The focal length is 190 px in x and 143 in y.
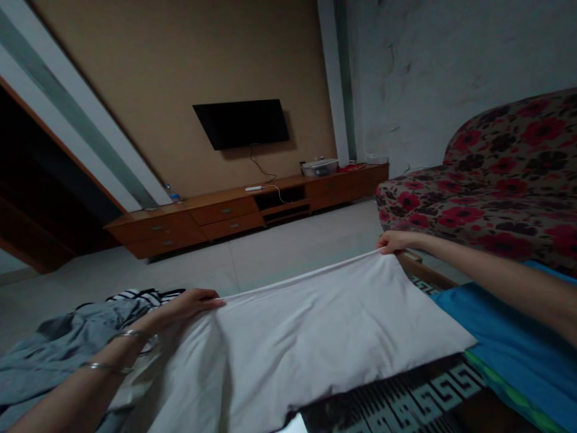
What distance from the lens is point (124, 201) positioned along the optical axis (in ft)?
5.87

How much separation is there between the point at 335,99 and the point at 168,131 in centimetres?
157.6

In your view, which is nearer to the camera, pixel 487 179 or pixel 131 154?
pixel 487 179

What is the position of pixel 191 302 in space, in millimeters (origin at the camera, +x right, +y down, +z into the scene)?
(-185, 219, 373)

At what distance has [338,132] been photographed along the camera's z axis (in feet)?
6.76

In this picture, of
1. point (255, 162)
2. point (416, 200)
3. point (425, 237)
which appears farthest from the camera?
point (255, 162)

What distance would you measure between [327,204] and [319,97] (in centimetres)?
138.7

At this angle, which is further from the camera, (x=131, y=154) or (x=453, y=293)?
(x=131, y=154)

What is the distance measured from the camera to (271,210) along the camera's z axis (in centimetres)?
176.0

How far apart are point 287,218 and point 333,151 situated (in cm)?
123.4

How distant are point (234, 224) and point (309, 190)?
31.84 inches

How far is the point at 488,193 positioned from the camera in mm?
862

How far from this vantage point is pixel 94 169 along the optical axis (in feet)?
5.57

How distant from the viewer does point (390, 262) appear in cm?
41.9

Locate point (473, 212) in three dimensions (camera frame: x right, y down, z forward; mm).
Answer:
(784, -24, 711)

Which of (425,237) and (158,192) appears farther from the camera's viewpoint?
(158,192)

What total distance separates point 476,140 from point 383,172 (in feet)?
3.24

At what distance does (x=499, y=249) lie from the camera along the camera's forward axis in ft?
2.09

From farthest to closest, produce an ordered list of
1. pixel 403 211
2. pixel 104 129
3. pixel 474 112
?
pixel 104 129 > pixel 474 112 > pixel 403 211

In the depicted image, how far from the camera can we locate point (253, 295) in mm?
421

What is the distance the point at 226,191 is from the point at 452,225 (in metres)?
1.81

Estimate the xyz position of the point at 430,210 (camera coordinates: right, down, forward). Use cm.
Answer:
(68.0, -3.6, 83.2)

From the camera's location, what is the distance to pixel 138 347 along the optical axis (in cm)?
28.5
